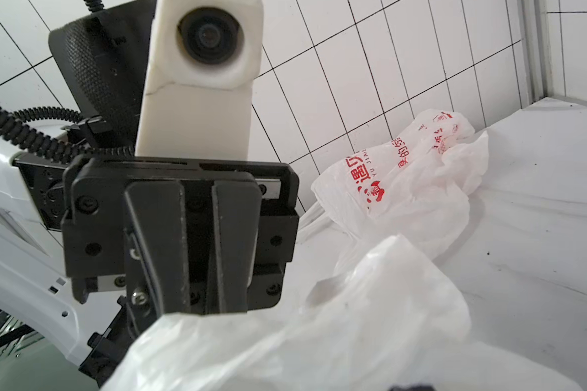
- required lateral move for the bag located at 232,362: left
